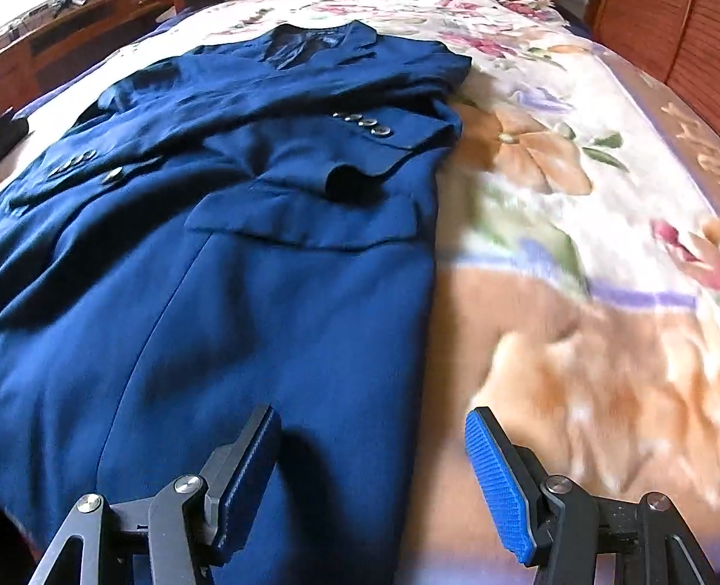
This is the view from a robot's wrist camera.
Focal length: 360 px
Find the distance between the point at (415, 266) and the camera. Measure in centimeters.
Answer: 18.1
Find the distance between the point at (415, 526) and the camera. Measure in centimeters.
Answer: 10.8
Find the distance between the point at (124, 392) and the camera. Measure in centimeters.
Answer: 13.0
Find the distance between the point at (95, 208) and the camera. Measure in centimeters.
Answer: 19.3
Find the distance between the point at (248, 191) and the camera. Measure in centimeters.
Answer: 22.6
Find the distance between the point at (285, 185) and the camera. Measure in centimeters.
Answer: 22.9
